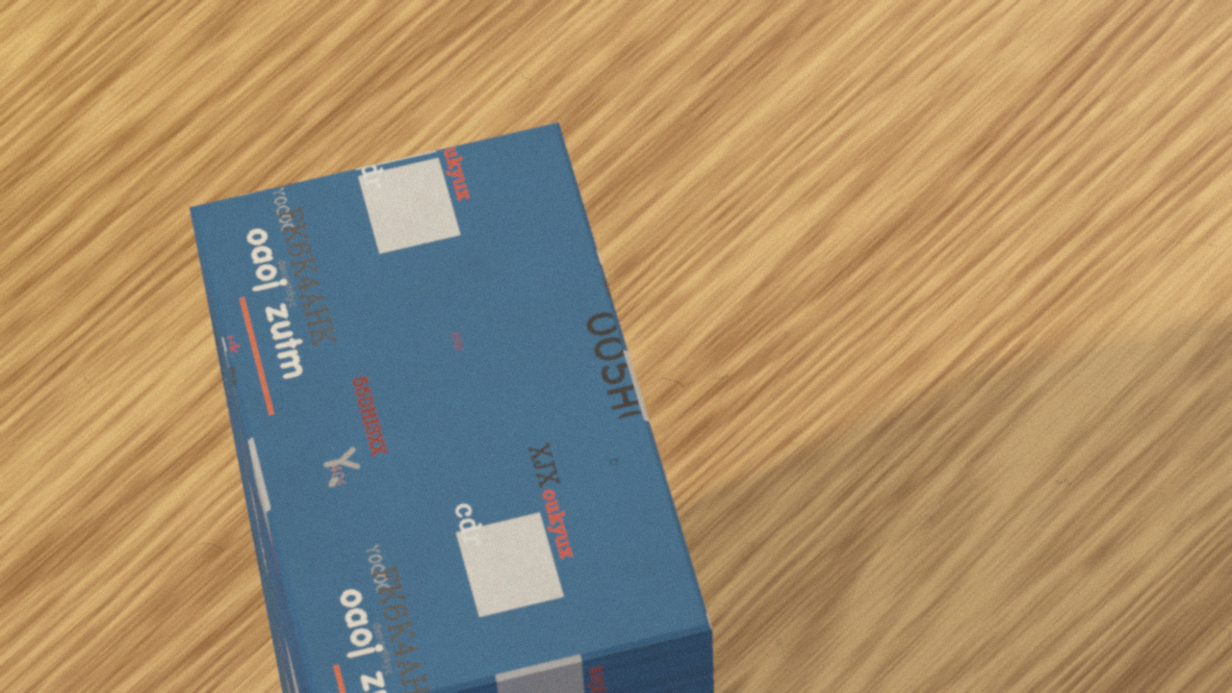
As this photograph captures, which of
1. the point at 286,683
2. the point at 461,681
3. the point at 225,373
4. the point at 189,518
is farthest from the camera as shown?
the point at 189,518

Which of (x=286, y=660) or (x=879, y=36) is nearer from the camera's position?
(x=286, y=660)

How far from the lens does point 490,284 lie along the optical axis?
771 millimetres

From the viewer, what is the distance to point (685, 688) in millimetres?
754

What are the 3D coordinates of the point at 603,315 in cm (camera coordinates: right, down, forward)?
(-0.2, -0.5, 76.8)

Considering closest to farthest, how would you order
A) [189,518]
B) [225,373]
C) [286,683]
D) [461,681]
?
[461,681]
[225,373]
[286,683]
[189,518]

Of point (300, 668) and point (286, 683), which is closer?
point (300, 668)

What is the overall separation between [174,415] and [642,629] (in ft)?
0.773

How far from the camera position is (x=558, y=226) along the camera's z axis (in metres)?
0.776

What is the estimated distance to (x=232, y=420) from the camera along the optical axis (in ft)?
2.698

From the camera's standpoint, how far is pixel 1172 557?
3.059ft

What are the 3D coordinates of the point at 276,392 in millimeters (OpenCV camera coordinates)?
(-52, 7, 762)

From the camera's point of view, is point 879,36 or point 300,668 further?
point 879,36

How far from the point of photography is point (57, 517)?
0.944 metres

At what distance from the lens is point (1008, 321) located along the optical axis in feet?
3.151

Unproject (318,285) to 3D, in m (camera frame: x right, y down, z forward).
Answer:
(-0.046, -0.010, 0.772)

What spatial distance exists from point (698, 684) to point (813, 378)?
20.8cm

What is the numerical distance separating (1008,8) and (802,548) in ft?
0.430

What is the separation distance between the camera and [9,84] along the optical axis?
39.24 inches

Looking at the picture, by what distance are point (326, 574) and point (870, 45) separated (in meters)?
0.283

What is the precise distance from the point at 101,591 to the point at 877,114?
18.3 cm

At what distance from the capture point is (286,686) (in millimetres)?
882

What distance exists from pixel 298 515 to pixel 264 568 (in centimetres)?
9.3
